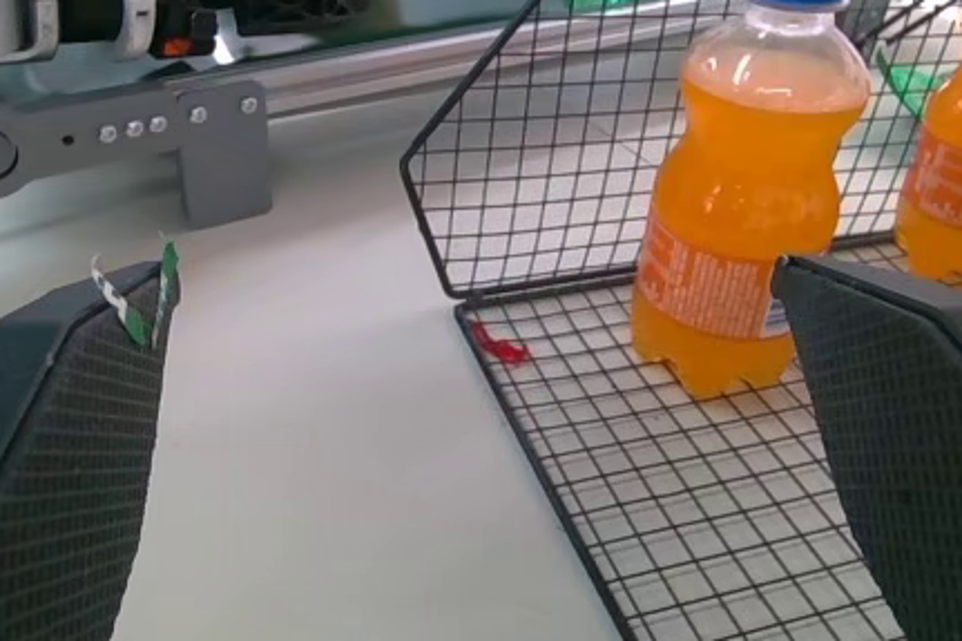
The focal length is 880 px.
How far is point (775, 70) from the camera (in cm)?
27.8
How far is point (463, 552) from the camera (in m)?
0.28
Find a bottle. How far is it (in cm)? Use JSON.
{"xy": [773, 81], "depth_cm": 27.8}
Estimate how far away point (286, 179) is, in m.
0.49
